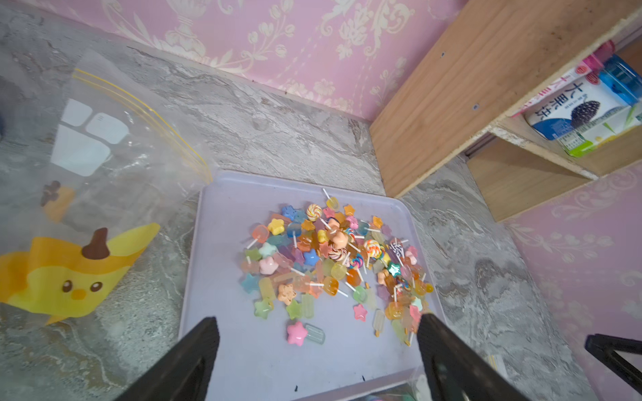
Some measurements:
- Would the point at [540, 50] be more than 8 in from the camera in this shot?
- Yep
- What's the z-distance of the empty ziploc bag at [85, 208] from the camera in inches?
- 7.1 in
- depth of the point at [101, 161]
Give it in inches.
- 7.3 in
